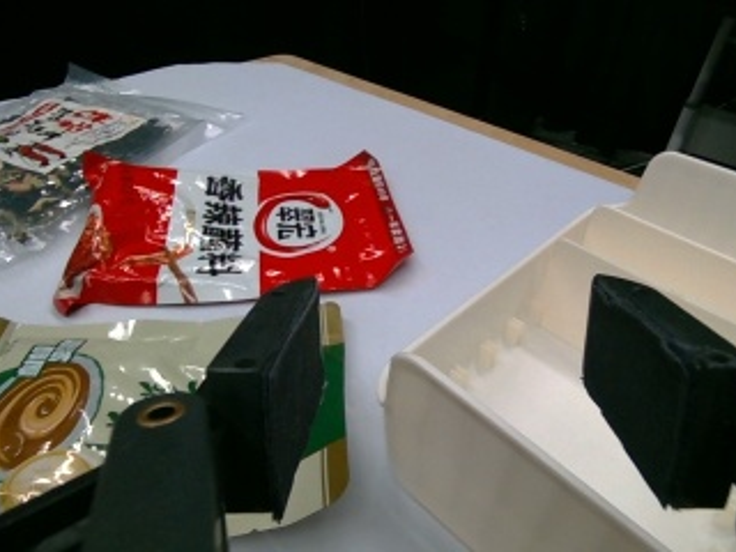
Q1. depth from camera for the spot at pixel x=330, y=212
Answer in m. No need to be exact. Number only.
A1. 0.37

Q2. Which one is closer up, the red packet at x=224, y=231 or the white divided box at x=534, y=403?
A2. white divided box

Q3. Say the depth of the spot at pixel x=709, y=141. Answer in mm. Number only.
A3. 1469

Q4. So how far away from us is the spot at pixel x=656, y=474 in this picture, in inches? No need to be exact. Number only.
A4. 3

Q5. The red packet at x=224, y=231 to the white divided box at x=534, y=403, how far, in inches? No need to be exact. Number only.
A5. 9

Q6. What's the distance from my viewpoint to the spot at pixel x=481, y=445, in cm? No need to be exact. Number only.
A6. 14

